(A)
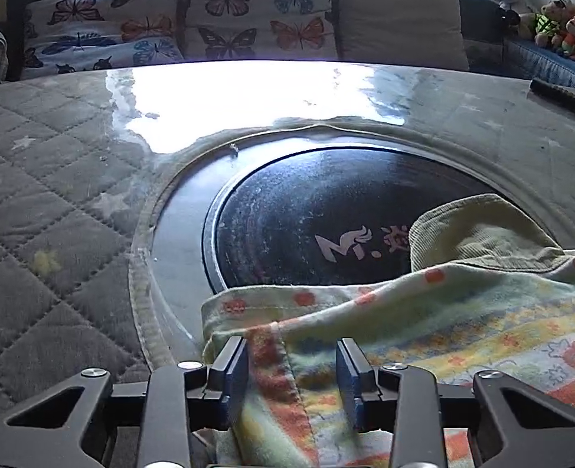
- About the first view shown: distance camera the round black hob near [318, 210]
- around 279mm
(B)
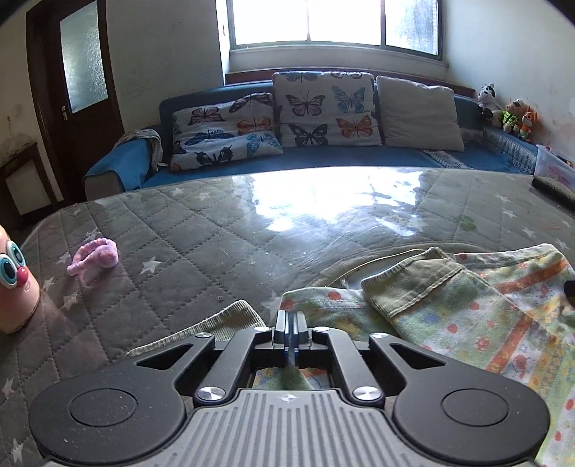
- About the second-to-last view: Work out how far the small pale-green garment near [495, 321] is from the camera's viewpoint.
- around 181mm
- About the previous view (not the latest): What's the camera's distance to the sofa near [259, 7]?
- around 1535mm
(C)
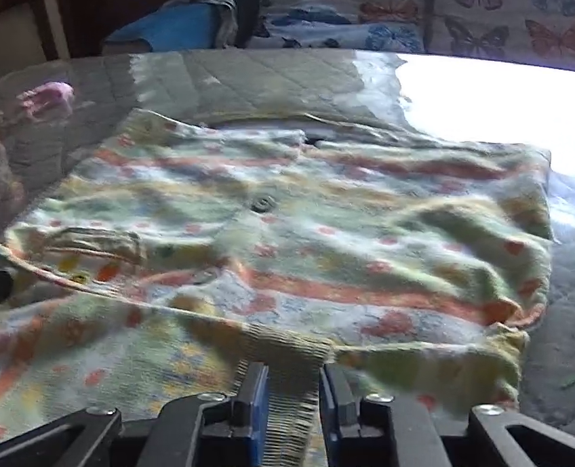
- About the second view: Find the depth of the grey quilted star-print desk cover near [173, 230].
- around 283mm
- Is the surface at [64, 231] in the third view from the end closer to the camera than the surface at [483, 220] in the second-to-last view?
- yes
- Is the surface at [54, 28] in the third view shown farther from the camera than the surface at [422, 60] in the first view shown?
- yes
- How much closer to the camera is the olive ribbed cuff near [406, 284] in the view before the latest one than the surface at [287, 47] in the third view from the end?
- 1403mm
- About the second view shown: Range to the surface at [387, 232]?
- around 263mm
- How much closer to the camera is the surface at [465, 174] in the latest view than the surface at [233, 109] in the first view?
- 80mm
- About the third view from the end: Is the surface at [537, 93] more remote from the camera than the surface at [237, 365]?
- yes
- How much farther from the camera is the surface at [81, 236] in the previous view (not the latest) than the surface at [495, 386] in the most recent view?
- 121mm
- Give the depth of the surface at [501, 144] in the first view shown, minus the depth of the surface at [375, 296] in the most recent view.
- 163mm
